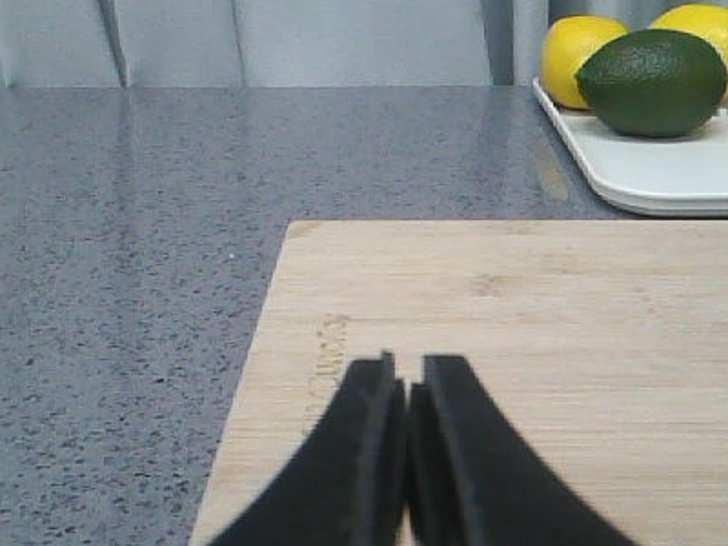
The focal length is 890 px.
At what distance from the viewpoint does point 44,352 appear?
325mm

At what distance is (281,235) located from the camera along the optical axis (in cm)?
41.8

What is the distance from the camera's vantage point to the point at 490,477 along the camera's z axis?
0.289 ft

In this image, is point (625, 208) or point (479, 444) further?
point (625, 208)

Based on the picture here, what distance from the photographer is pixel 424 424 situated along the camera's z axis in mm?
113

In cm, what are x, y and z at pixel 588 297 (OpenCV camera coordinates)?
(8.0, 0.9, 31.7)

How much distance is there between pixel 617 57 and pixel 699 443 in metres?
0.329

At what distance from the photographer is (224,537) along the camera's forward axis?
0.077 metres

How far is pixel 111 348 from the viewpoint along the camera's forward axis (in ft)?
1.067

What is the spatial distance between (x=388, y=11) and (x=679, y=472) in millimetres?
503

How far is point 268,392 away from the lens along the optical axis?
0.266 metres

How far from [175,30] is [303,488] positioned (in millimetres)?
626

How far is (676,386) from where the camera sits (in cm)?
26.5

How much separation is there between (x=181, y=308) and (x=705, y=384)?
0.635 feet

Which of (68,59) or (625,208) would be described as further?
(68,59)

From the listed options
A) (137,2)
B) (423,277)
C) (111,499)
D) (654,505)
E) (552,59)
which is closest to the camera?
(654,505)

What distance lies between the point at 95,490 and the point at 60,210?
23.2 cm

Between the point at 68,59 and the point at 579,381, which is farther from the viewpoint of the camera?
the point at 68,59

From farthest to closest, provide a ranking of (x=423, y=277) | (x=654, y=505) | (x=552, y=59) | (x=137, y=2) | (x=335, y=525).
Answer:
(x=137, y=2) → (x=552, y=59) → (x=423, y=277) → (x=654, y=505) → (x=335, y=525)

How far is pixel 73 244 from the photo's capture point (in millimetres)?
412

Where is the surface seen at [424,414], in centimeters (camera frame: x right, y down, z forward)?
(0.8, 1.8, 11.4)

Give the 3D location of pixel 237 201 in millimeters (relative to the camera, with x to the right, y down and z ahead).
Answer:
(-65, -37, 459)

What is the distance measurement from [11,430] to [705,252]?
0.259m
